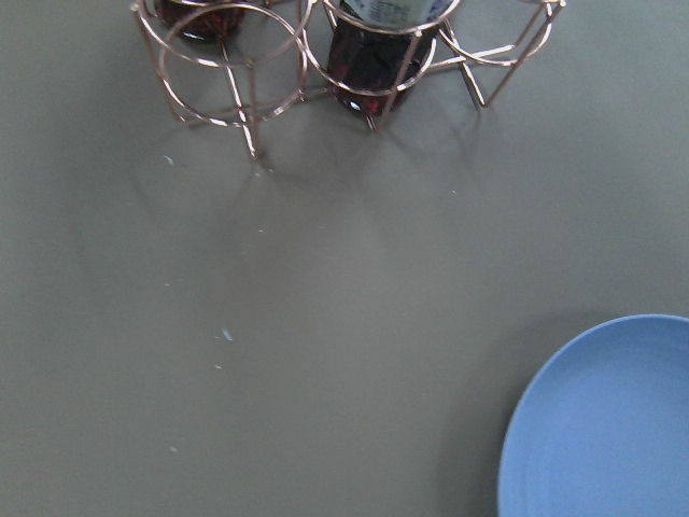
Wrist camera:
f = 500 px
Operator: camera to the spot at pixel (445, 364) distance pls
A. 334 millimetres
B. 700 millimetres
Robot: A
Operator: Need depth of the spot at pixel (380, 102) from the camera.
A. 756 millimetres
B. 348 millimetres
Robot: B
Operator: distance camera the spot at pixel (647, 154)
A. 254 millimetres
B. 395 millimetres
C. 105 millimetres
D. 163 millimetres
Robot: B
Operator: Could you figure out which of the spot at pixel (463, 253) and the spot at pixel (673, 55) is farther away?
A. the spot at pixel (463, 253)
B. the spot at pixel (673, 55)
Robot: B
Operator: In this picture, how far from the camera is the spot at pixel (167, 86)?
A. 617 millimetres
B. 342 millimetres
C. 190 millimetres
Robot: B
